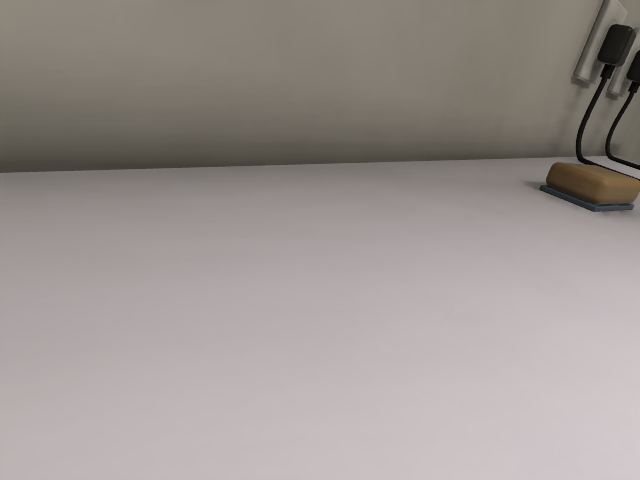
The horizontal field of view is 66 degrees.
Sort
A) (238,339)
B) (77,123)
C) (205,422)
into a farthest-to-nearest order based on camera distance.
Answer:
(77,123), (238,339), (205,422)

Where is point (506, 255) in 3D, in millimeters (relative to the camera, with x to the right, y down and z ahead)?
(72, 6, 192)

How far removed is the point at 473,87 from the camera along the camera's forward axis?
384mm

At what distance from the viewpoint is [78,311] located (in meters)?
0.095

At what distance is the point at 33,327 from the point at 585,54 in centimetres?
59.8

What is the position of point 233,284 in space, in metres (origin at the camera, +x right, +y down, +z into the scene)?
(-0.021, 0.011, 0.119)

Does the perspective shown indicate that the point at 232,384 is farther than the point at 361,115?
No

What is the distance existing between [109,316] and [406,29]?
25.4 cm

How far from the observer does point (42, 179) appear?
15.0 cm

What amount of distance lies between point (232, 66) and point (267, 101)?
0.090 ft

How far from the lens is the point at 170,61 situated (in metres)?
0.189

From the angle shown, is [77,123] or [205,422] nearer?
[205,422]

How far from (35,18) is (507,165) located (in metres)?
0.364

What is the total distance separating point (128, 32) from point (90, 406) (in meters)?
0.141

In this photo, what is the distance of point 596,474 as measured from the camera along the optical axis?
88 millimetres

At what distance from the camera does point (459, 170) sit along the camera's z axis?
340mm

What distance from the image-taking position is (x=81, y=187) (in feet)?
0.497

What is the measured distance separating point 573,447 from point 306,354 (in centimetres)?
5.4

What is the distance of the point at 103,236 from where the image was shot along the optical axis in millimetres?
126

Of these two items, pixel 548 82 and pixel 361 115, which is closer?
pixel 361 115

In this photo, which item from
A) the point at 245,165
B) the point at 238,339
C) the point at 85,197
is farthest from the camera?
the point at 245,165

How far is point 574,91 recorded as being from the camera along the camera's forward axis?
1.895ft

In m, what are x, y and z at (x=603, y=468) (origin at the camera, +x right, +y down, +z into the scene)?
(0.052, 0.042, 0.090)
